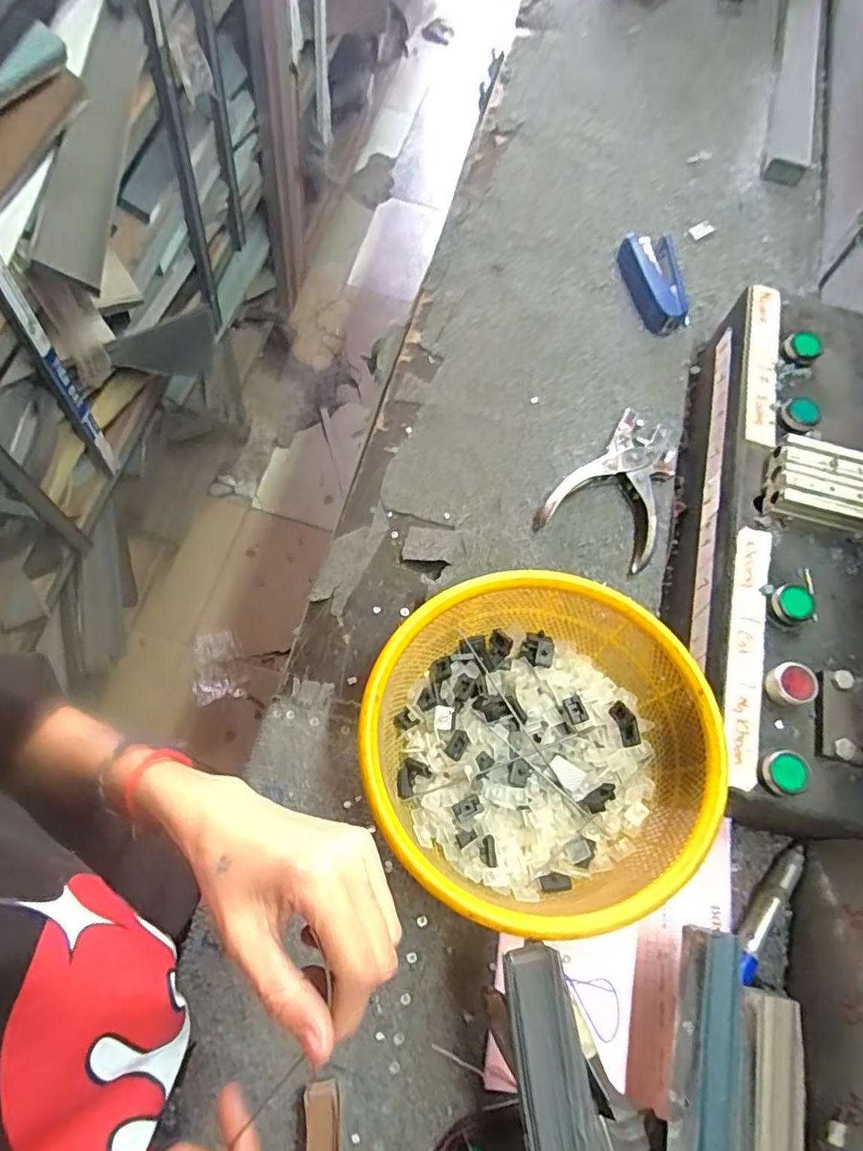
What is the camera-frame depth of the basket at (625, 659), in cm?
41.0
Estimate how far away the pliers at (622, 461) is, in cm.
51.9
